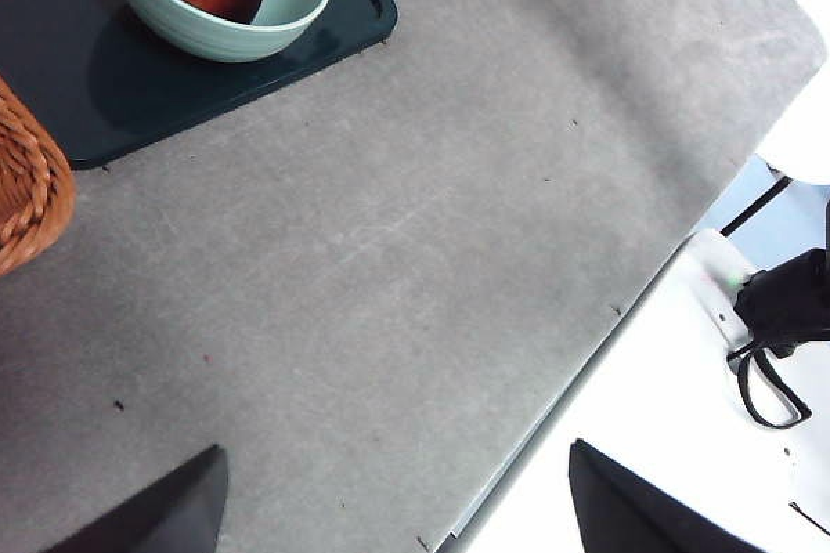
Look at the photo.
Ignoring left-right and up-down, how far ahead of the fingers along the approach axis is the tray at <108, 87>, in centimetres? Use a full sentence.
The gripper's remaining advance to be level with the tray at <108, 87> is 24.7 cm.
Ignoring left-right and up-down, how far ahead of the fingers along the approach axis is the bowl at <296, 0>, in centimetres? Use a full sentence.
The gripper's remaining advance to be level with the bowl at <296, 0> is 30.4 cm.
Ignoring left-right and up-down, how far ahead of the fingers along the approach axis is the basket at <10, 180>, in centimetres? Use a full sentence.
The gripper's remaining advance to be level with the basket at <10, 180> is 14.4 cm.
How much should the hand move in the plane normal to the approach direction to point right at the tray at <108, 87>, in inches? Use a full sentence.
To center the tray at <108, 87> on the tool axis, the gripper moves 6.1 in left and 2.5 in up.
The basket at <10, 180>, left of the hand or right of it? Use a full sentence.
From the hand's current position, the basket at <10, 180> is to the left.
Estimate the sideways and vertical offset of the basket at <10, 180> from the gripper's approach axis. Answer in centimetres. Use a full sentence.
The in-plane displacement from the gripper axis to the basket at <10, 180> amounts to 15.4 cm left and 3.2 cm up.
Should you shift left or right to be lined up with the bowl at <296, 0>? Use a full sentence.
The side of the gripper that the bowl at <296, 0> is on is the left.
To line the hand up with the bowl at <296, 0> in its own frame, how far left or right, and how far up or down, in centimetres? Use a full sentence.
The in-plane displacement from the gripper axis to the bowl at <296, 0> amounts to 6.2 cm left and 11.1 cm up.
